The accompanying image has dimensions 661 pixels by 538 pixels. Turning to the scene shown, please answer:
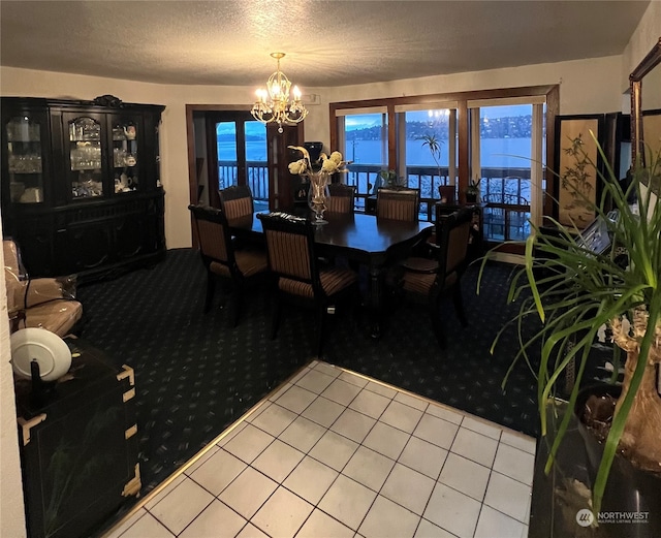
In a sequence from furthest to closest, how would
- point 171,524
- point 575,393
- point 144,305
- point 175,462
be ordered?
point 144,305
point 175,462
point 171,524
point 575,393

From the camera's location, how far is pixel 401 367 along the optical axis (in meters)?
3.13

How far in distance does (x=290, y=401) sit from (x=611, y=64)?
4445 mm

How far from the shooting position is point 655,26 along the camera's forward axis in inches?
104

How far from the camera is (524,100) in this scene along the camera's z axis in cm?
505

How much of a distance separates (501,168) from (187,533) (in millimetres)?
5065

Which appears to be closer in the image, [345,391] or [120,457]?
[120,457]

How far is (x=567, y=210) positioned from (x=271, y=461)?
3646 millimetres

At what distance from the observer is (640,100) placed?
2.32m

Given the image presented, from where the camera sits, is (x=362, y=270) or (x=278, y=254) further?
(x=362, y=270)

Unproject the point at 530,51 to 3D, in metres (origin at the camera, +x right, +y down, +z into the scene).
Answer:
(1.82, -1.99, 4.20)

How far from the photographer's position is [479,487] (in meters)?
2.04

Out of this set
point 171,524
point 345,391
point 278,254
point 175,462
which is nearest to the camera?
point 171,524

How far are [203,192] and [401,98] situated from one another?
141 inches

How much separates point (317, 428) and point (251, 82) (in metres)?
4.62

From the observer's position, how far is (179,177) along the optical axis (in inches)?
243

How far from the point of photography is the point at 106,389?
184cm

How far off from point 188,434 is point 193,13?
8.13ft

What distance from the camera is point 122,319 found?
13.1ft

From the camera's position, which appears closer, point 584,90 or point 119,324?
point 119,324

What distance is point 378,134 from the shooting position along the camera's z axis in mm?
6375

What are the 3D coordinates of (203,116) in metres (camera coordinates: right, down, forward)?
(-1.97, -2.38, 7.18)

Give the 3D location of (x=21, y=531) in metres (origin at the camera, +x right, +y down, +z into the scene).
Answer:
(-0.99, 0.84, 1.47)
